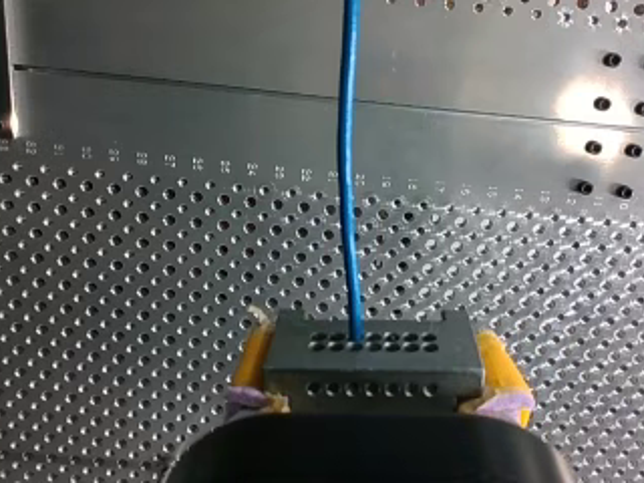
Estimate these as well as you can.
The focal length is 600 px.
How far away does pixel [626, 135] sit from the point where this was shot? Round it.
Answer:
43 centimeters
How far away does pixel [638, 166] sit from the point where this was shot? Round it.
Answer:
43 centimeters
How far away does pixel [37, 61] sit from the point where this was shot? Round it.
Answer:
44 centimeters
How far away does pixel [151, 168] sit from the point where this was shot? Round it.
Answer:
46 centimeters
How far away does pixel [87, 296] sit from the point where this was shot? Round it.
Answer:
49 centimeters
